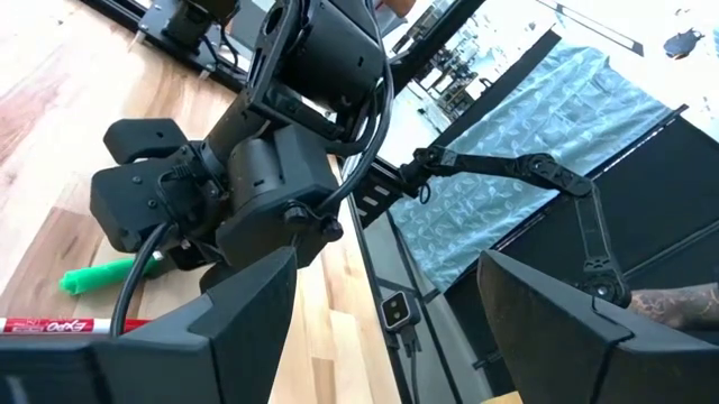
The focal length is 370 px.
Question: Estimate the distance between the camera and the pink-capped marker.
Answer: Around 10.0 inches.

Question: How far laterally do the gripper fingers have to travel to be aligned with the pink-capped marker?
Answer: Left by 9.3 inches.

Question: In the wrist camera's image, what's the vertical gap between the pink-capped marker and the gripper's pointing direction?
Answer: Down by 4.4 inches.

